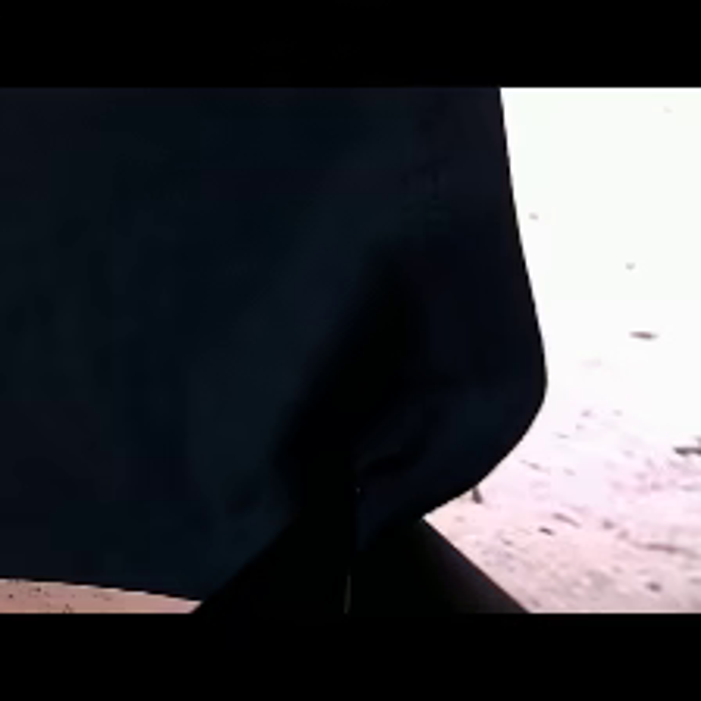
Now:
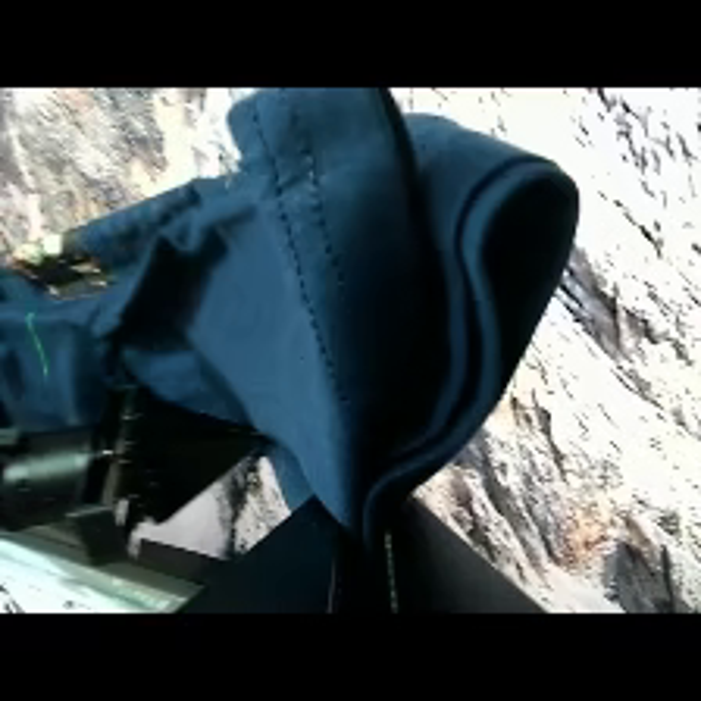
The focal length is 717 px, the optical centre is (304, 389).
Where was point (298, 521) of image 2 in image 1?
on the gripper
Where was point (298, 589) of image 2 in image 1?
on the gripper
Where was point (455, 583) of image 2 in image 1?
on the gripper
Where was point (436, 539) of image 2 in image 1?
on the gripper
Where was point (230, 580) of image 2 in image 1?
on the gripper
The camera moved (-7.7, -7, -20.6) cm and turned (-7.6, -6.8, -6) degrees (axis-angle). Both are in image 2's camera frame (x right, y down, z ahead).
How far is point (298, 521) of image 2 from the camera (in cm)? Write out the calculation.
Match in image 1: it moves with the camera, so can't triangulate
Depth ≈ 13.7 cm
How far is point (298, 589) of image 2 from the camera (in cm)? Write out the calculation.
Match in image 1: it moves with the camera, so can't triangulate
Depth ≈ 10.9 cm
